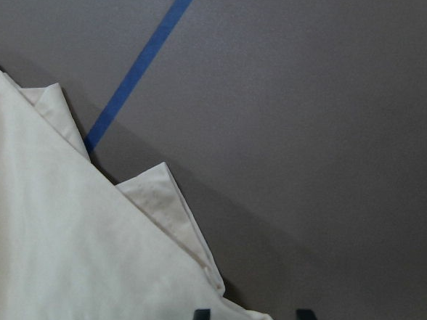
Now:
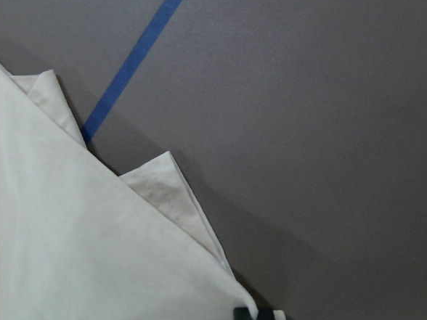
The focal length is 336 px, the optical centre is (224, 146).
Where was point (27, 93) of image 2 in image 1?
[34, 105]
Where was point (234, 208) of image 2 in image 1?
[225, 216]
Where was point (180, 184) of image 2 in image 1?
[174, 193]
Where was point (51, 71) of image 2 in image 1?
[57, 84]
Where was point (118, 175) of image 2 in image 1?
[115, 183]
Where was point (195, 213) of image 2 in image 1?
[187, 220]
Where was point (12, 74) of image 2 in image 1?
[21, 86]
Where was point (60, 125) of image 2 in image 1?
[64, 136]
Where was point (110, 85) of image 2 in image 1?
[112, 98]
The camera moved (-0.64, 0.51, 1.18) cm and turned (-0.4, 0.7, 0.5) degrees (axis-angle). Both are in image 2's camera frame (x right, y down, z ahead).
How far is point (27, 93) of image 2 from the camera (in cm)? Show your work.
Same point in image 1: (34, 105)
Lens distortion: small
With the camera's turn undone = (34, 105) rotated by (0.4, -0.7, -0.5) degrees = (28, 104)
Disparity in y = 104 - 93 = 11 px
Pixels from centre = 104 - 146 = -42 px
Depth = (focal length * move down - pixels from centre * move ahead) / disparity = (336 * 0.51 - (-42) * 1.18) / 11 = (171.36 - (-49.56)) / 11 = 220.92 / 11 = 20.1 cm
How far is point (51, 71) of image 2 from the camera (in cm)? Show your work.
Same point in image 1: (57, 84)
Lens distortion: small
With the camera's turn undone = (57, 84) rotated by (0.4, -0.7, -0.5) degrees = (51, 83)
Disparity in y = 83 - 71 = 12 px
Pixels from centre = 83 - 146 = -63 px
Depth = (focal length * move down - pixels from centre * move ahead) / disparity = (336 * 0.51 - (-63) * 1.18) / 12 = (171.36 - (-74.34)) / 12 = 245.7 / 12 = 20.5 cm
